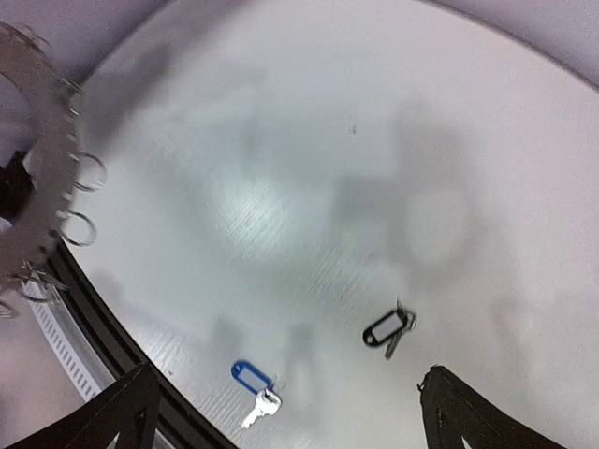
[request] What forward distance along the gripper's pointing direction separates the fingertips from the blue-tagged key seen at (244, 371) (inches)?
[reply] 5.8
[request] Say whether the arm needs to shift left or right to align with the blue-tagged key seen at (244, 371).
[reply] left
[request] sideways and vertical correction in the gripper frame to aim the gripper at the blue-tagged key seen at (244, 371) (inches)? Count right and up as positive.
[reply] (-1.9, -7.1)
